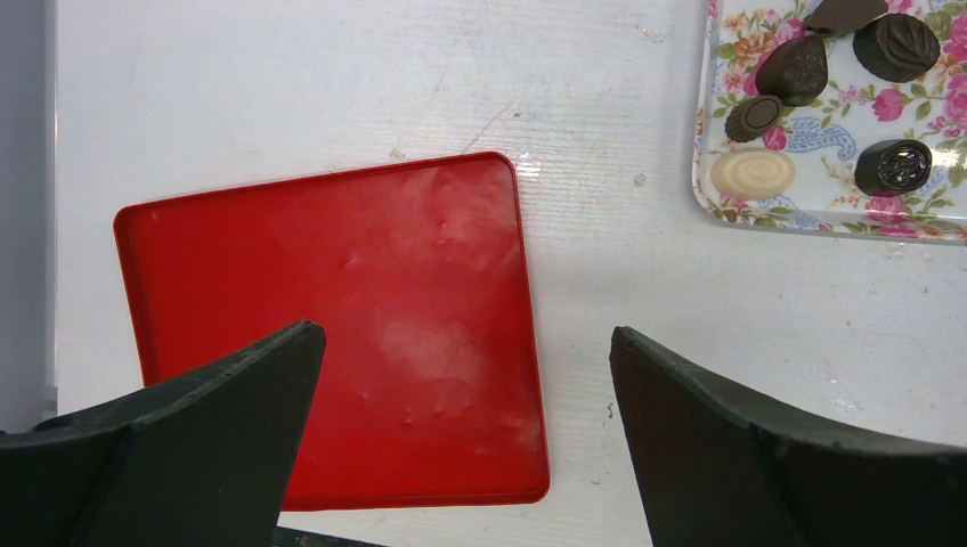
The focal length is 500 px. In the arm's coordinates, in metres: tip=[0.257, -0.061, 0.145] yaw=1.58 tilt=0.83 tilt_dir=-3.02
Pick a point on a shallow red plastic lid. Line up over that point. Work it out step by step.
Shallow red plastic lid: pixel (374, 251)
Where the gripper would land: (503, 294)
Error right in the picture ≈ -0.077 m
Error up in the picture ≈ 0.025 m
Picture right, in the arm's axes = (cos(yaw), sin(yaw)) = (cos(1.58), sin(1.58)) = (-0.009, 1.000)
Picture up, in the arm's axes = (-sin(yaw), cos(yaw)) = (-1.000, -0.009)
Move = error right × picture right + error up × picture up = -0.077 × (-0.009, 1.000) + 0.025 × (-1.000, -0.009) = (-0.024, -0.077) m
New position = tip + move = (0.257, -0.061) + (-0.024, -0.077) = (0.233, -0.138) m
Length of the move = √((-0.024)² + (-0.077)²) = 0.081 m
Lined up already (within 0.02 m)? 0.081 ≥ 0.02, so no
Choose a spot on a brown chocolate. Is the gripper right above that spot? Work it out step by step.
Brown chocolate: pixel (794, 71)
Where the gripper would land: (503, 294)
Error right in the picture ≈ 0.141 m
Error up in the picture ≈ 0.113 m
Picture right, in the arm's axes = (cos(yaw), sin(yaw)) = (cos(1.58), sin(1.58)) = (-0.009, 1.000)
Picture up, in the arm's axes = (-sin(yaw), cos(yaw)) = (-1.000, -0.009)
Move = error right × picture right + error up × picture up = 0.141 × (-0.009, 1.000) + 0.113 × (-1.000, -0.009) = (-0.114, 0.140) m
New position = tip + move = (0.257, -0.061) + (-0.114, 0.140) = (0.143, 0.079) m
Length of the move = √((-0.114)² + 0.140²) = 0.181 m
Lined up (within 0.02 m)? 0.181 ≥ 0.02, so no
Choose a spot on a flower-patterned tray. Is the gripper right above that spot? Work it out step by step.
Flower-patterned tray: pixel (868, 111)
Where the gripper would land: (503, 294)
Error right in the picture ≈ 0.184 m
Error up in the picture ≈ 0.096 m
Picture right, in the arm's axes = (cos(yaw), sin(yaw)) = (cos(1.58), sin(1.58)) = (-0.009, 1.000)
Picture up, in the arm's axes = (-sin(yaw), cos(yaw)) = (-1.000, -0.009)
Move = error right × picture right + error up × picture up = 0.184 × (-0.009, 1.000) + 0.096 × (-1.000, -0.009) = (-0.098, 0.183) m
New position = tip + move = (0.257, -0.061) + (-0.098, 0.183) = (0.159, 0.122) m
Length of the move = √((-0.098)² + 0.183²) = 0.208 m
Lined up (within 0.02 m)? 0.208 ≥ 0.02, so no
